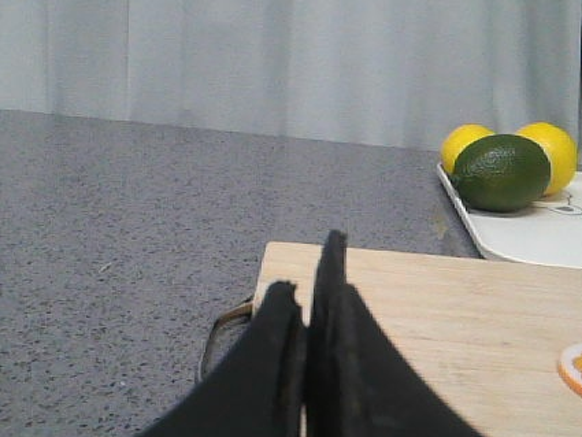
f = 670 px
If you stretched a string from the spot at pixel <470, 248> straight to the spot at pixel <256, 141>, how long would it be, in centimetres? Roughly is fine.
About 34 centimetres apart.
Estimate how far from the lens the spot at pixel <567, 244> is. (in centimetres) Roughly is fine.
It's 51 centimetres away.
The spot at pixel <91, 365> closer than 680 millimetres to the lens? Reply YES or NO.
YES.
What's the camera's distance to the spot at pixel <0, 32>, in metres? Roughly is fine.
It's roughly 0.75 metres from the lens.
